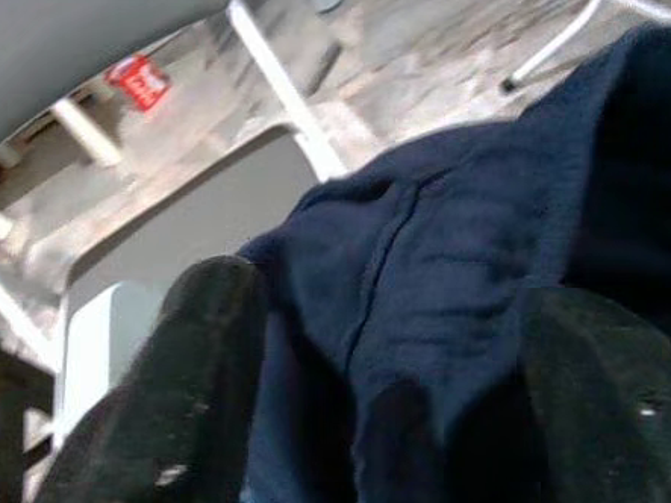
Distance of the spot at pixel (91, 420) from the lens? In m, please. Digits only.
0.066
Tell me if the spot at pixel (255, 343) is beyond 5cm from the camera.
Yes
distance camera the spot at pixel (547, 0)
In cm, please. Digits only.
131.1
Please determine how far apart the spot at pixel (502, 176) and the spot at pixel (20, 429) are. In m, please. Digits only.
0.714
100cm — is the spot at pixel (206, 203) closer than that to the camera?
Yes
